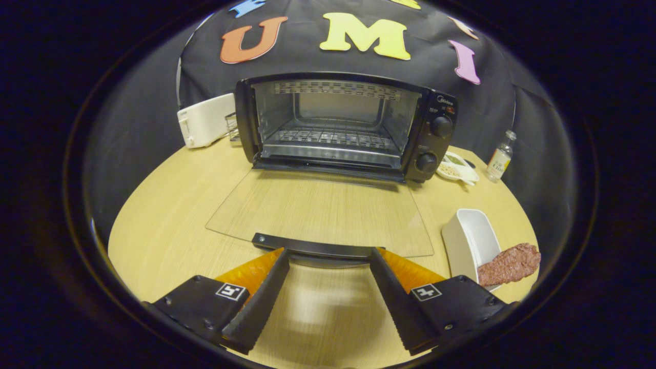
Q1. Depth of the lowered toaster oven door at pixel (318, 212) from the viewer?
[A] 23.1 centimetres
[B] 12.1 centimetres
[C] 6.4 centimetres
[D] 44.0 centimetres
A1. A

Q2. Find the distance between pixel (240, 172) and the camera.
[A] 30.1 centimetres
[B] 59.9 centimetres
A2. A

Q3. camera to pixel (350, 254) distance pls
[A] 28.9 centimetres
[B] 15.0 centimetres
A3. B

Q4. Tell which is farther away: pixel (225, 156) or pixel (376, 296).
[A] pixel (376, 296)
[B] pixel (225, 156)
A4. B

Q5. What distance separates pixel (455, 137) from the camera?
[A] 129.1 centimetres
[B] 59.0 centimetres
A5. B

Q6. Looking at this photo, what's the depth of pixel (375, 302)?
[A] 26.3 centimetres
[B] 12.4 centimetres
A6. B

